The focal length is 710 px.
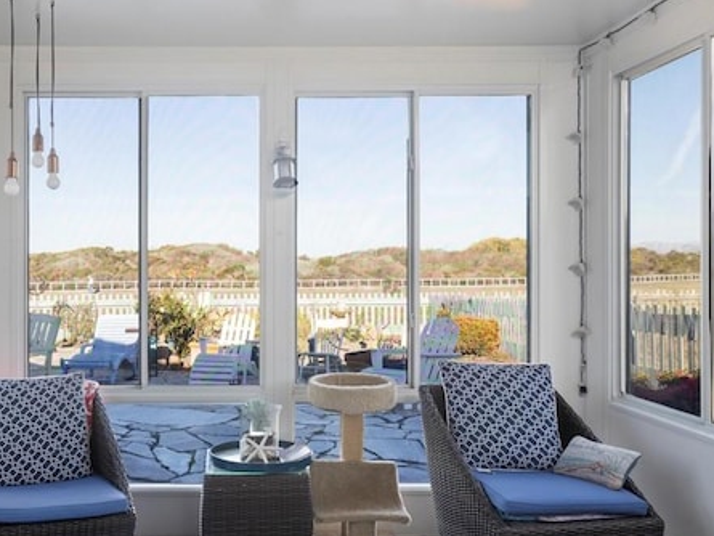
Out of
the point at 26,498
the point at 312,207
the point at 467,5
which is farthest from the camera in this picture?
the point at 312,207

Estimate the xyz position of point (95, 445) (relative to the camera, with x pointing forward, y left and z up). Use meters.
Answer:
(3.18, 1.20, -0.82)

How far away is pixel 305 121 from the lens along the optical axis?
12.7ft

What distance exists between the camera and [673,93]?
3.39 m

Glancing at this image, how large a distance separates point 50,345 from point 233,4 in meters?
2.02

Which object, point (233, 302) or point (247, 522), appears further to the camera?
point (233, 302)

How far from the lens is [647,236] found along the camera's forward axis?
3.56m

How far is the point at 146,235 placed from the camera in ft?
12.3

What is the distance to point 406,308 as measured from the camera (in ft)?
12.9

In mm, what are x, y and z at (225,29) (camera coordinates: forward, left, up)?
(3472, 644, 1162)

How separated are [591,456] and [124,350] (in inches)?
93.2

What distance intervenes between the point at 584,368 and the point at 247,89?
2349 mm

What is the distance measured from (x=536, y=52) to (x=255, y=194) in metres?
1.68

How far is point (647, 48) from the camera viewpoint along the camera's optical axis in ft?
11.4

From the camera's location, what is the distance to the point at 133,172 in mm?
3776

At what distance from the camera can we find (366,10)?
10.7ft

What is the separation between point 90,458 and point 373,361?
1.54 m

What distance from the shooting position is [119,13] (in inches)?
126

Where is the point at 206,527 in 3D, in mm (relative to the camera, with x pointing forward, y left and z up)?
(3097, 669, -1149)

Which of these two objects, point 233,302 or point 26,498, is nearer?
point 26,498

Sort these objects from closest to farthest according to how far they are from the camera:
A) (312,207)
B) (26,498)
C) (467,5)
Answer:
(26,498) < (467,5) < (312,207)

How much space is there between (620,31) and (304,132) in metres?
1.64

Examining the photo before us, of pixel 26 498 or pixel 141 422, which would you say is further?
pixel 141 422
